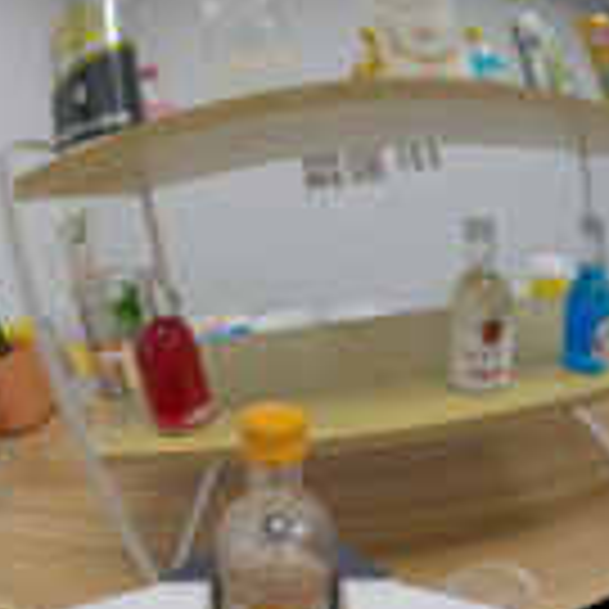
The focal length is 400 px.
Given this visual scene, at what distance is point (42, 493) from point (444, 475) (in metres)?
0.493

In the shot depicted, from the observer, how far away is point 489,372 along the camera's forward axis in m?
0.202

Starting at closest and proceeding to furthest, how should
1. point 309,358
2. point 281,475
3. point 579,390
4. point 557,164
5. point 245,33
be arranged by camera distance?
point 281,475
point 245,33
point 579,390
point 309,358
point 557,164

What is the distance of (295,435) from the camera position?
89mm

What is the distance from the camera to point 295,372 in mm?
283

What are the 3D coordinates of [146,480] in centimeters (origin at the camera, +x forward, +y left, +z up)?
(41.3, 18.9, -21.0)

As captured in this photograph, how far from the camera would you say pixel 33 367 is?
1.897 ft

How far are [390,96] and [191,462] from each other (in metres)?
0.212

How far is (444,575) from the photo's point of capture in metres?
0.242

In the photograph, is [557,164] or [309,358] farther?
[557,164]

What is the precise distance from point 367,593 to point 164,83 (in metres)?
2.280

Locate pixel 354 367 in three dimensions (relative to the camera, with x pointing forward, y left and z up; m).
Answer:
(0.276, -0.036, -0.044)

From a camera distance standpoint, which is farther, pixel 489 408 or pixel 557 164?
pixel 557 164

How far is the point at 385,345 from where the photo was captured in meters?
0.306

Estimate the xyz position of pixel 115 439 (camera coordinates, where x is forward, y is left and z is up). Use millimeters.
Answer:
(217, 119, -83)

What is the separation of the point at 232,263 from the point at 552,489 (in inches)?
74.44

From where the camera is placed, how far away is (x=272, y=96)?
0.502 feet

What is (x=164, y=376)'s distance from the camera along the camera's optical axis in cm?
20.5

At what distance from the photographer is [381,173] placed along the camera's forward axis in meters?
1.915

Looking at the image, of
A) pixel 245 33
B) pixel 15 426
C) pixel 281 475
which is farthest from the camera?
pixel 15 426

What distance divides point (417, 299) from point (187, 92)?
5.439 ft

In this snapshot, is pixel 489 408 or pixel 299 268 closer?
pixel 489 408

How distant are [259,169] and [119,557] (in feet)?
6.166
